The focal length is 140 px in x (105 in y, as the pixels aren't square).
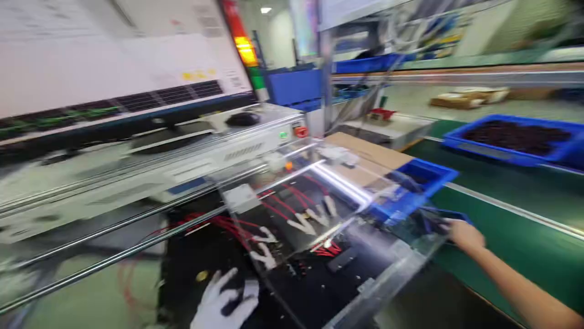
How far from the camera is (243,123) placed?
0.38 metres

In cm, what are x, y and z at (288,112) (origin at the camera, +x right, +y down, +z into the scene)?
(-1.7, -21.3, 41.8)

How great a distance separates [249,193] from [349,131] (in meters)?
0.89

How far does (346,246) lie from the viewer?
0.42m

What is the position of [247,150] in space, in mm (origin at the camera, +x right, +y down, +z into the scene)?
(-115, -54, 350)

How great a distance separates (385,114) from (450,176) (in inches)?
25.50

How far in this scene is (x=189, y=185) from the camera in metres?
0.32

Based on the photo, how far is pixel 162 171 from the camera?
288 millimetres

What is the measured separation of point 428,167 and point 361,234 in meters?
0.42

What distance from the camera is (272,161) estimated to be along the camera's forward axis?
369 mm

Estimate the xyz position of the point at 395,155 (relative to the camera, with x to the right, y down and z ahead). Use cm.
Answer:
(46.4, -7.1, 65.9)

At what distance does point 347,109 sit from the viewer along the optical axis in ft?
3.32

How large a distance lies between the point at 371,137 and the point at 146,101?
0.95 metres

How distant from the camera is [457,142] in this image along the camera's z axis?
2.697ft

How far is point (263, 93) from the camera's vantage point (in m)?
0.44

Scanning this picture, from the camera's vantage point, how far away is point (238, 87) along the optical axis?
14.30 inches
